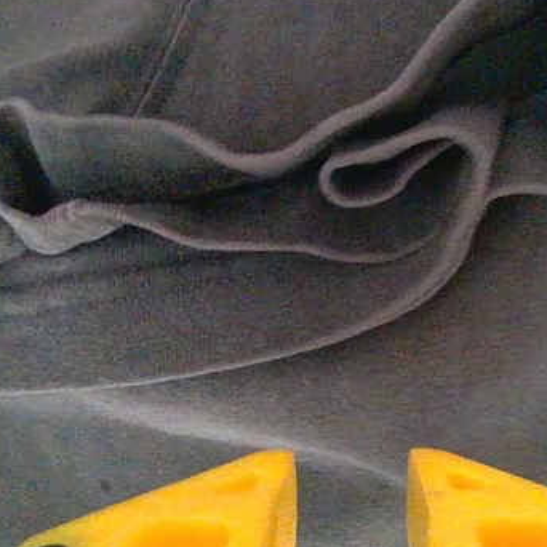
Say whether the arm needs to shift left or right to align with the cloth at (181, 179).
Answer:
My answer: left.
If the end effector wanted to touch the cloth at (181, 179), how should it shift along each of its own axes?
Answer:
It's 32 mm to the left, 32 mm up and 41 mm forward.
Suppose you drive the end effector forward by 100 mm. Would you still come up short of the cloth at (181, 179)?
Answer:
No.
